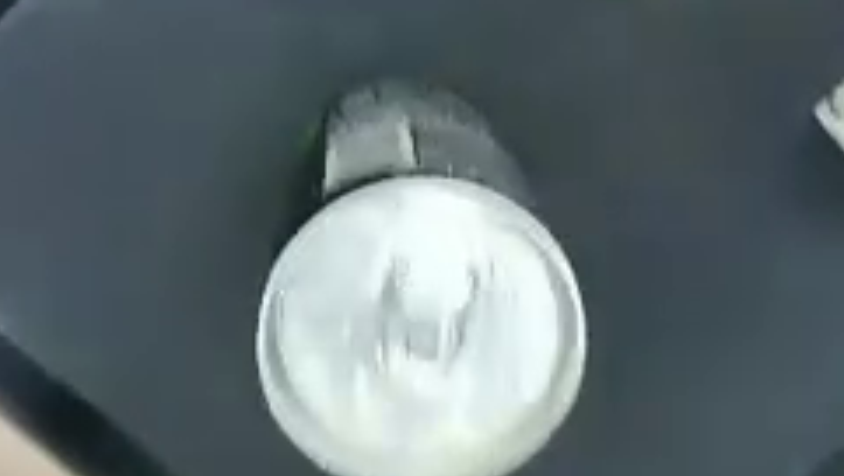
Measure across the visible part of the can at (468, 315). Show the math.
Actual size ≈ 5.0 cm
Endpoints: (283, 247), (582, 357)
Size in the image = √((582 − 283)² + (357 − 247)²) = 319 px
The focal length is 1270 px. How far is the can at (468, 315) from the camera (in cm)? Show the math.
Depth = focal length × actual size ÷ size in the image = 1270 × 5.0 ÷ 319 = 19.9 cm
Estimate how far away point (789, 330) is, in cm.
32.7
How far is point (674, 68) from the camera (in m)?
0.304
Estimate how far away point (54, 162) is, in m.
0.302
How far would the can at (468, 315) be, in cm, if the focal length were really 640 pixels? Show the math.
Depth = focal length × actual size ÷ size in the image = 640 × 5.0 ÷ 319 = 10.0 cm
